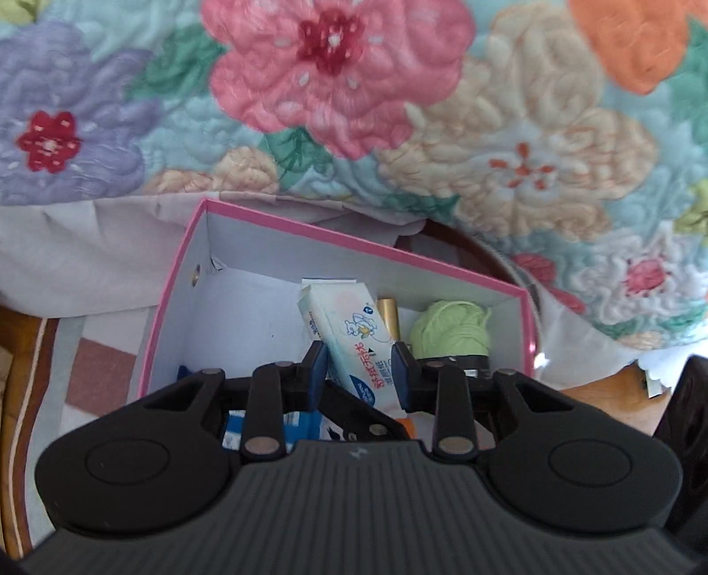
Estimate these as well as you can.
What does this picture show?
A black gripper reaches into an open pink-edged box holding a white packet, a light green ball and other small items, beside a floral quilt.
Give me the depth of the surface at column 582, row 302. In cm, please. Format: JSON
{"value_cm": 25.3}
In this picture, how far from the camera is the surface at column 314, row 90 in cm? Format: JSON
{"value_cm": 18.1}
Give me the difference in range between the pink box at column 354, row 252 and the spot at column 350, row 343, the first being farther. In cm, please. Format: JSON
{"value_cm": 8.7}
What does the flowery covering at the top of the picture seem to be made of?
Quilted fabric
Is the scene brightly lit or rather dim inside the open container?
The inside of the container is softly and somewhat dimly lit, but its contents can still be made out.
